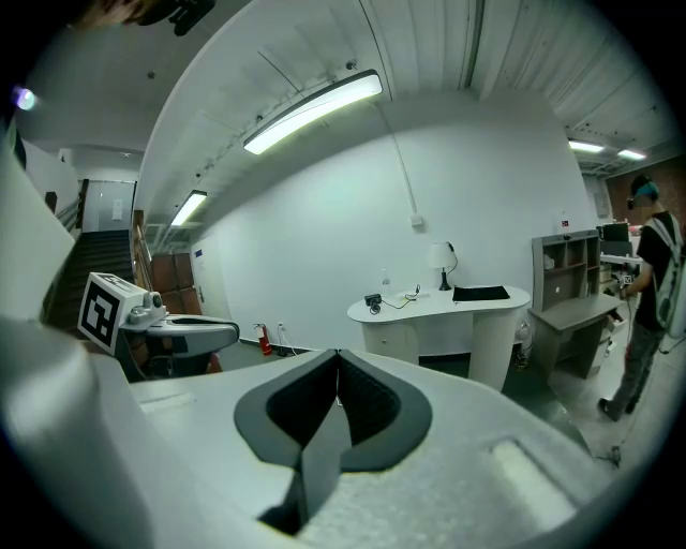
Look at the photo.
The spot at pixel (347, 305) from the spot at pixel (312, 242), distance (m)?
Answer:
Looks like 0.73 meters.
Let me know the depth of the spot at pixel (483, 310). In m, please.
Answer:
Around 0.66 meters.
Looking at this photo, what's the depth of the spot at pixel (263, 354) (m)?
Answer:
Roughly 2.08 meters from the viewpoint.
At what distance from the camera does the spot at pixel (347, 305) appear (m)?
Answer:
The depth is 1.59 meters.
